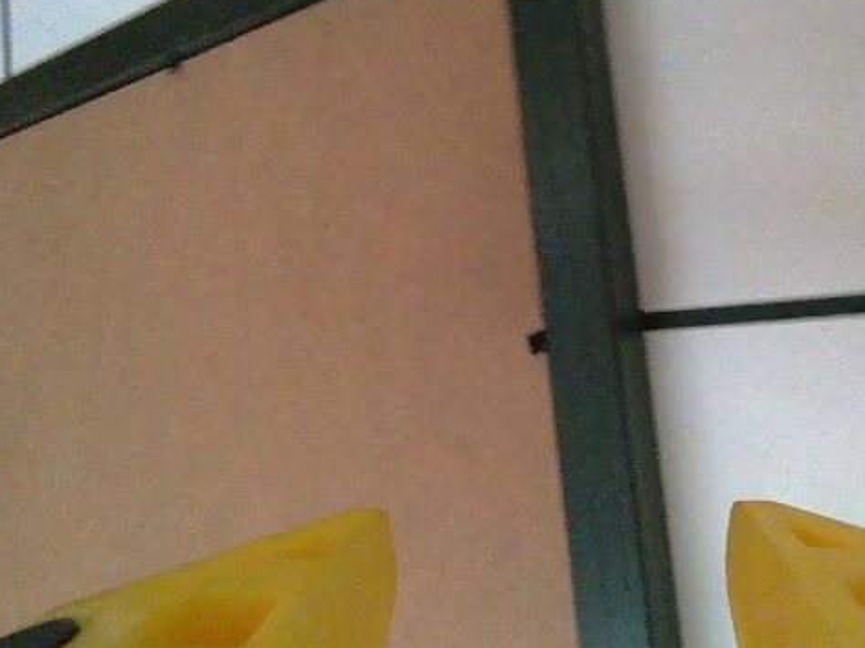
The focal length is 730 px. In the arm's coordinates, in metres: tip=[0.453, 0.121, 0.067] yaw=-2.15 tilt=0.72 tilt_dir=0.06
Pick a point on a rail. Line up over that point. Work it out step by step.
Rail: at (588, 379)
Spot straight below the gripper: (687, 474)
Error right in the image ≈ -0.018 m
Error up in the image ≈ 0.019 m
Image right, in the arm's axes = (cos(yaw), sin(yaw)) = (cos(-2.15), sin(-2.15)) = (-0.547, -0.837)
Image up, in the arm's axes = (-sin(yaw), cos(yaw)) = (0.837, -0.547)
Move = error right × image right + error up × image up = -0.018 × (-0.547, -0.837) + 0.019 × (0.837, -0.547) = (0.026, 0.005) m
Target = tip + move = (0.453, 0.121) + (0.026, 0.005) = (0.479, 0.126) m
Distance to move = √(0.026² + 0.005²) = 0.026 m
Lined up already (within 0.02 m)? 0.026 ≥ 0.02, so no
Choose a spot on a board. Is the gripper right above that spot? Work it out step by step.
Board: at (232, 285)
Spot straight below the gripper: (687, 474)
Error right in the image ≈ -0.127 m
Error up in the image ≈ 0.045 m
Image right, in the arm's axes = (cos(yaw), sin(yaw)) = (cos(-2.15), sin(-2.15)) = (-0.547, -0.837)
Image up, in the arm's axes = (-sin(yaw), cos(yaw)) = (0.837, -0.547)
Move = error right × image right + error up × image up = -0.127 × (-0.547, -0.837) + 0.045 × (0.837, -0.547) = (0.107, 0.082) m
Target = tip + move = (0.453, 0.121) + (0.107, 0.082) = (0.560, 0.203) m
Distance to move = √(0.107² + 0.082²) = 0.135 m
Lined up (within 0.02 m)? 0.135 ≥ 0.02, so no
